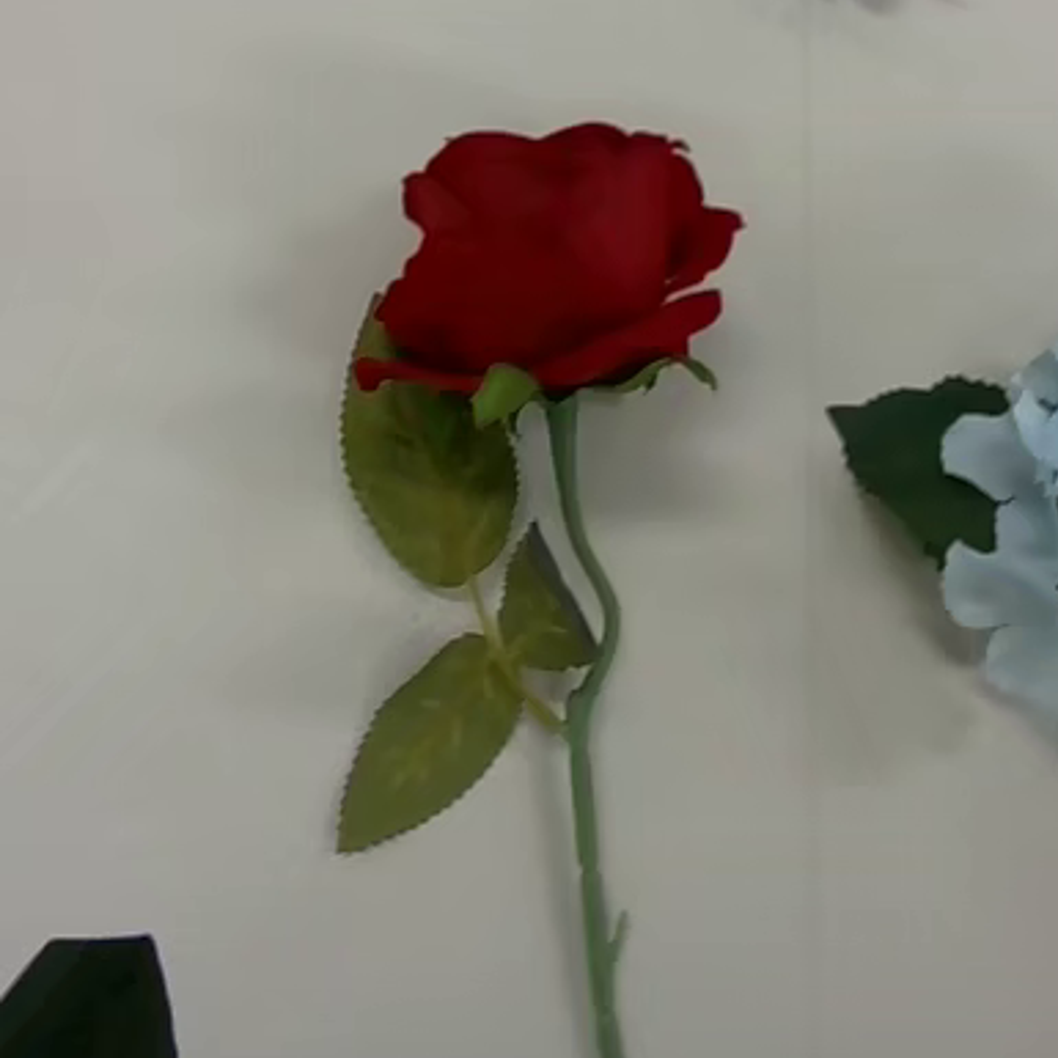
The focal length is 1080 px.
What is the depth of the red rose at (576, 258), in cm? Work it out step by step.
Physical span ~ 7.1 cm
Edges: (416, 254), (721, 263)
Span in the image = sqrt((721 - 416)**2 + (263 - 254)**2) = 305 px
Distance = focal length * physical span / span in the image = 1080 * 7.1 / 305 = 25.1 cm
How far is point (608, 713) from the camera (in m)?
0.285
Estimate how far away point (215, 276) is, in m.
0.277
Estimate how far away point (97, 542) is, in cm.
25.7
